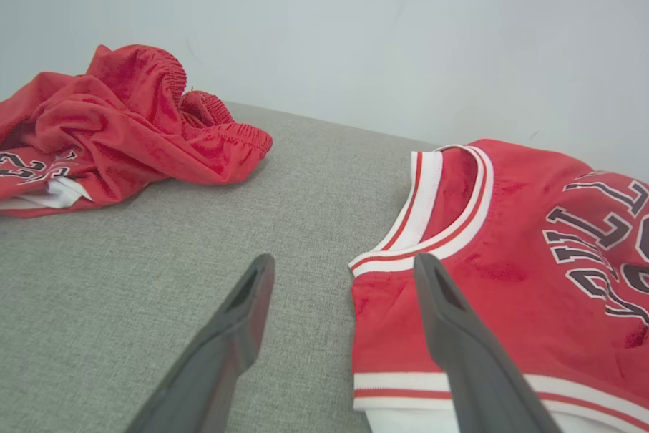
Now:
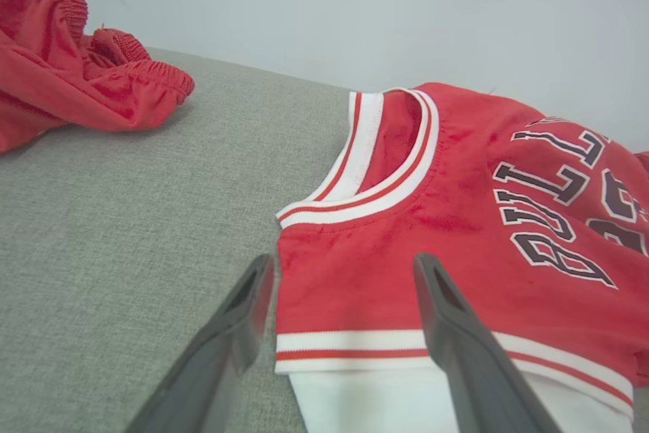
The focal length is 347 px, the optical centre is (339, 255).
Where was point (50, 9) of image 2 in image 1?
[158, 80]
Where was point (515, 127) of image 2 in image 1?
[565, 180]
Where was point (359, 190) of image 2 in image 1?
[421, 239]
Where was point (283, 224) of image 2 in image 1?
[356, 272]
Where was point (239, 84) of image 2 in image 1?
[304, 136]
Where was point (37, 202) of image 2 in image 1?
[147, 248]
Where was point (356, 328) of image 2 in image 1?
[428, 373]
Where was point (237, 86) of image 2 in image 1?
[303, 138]
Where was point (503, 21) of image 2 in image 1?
[548, 69]
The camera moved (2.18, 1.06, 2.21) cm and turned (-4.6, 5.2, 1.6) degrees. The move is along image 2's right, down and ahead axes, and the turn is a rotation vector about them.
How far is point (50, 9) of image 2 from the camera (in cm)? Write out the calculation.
In image 1: (158, 80)
Lens distortion: too large to triangulate
Estimated depth ≈ 20.7 cm
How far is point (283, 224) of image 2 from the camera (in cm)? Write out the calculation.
In image 1: (356, 272)
Lens distortion: small
With the camera's turn undone = (356, 272) rotated by (4.6, -5.2, -1.6) degrees = (325, 244)
Shift in x = 325 − 283 = 42 px
Pixels from centre = 325 − 339 = -14 px
Depth = (focal length × move right − pixels from centre × move ahead) ÷ shift = (347 × 2.18 − (-14) × 2.21) ÷ 42 = (756.46 − (-30.94)) ÷ 42 = 787.4 ÷ 42 = 18.7 cm
